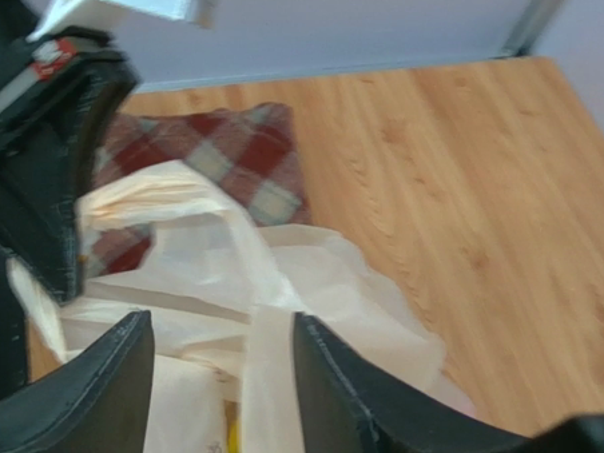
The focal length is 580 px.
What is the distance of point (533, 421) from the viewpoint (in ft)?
1.802

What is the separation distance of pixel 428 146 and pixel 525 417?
32.5 cm

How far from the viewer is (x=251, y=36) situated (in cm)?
74.9

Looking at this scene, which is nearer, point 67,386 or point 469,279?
point 67,386

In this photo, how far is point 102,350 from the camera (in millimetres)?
110

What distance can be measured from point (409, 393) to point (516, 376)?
52.5cm

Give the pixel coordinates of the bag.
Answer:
(259,382)

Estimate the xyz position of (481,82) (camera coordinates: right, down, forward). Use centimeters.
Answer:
(23.1, -18.8, 80.0)

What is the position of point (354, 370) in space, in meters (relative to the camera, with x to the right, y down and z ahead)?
(0.009, 0.026, 0.102)

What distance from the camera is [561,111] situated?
31.38 inches

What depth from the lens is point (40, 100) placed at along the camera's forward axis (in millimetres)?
233

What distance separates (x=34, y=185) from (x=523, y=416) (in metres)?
0.481

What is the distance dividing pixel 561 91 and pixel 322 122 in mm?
340

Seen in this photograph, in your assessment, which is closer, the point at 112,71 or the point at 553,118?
the point at 112,71

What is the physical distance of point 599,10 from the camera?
75.3 centimetres

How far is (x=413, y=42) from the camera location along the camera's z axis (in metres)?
0.851

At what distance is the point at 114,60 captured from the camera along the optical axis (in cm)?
24.6

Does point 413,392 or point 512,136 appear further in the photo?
point 512,136
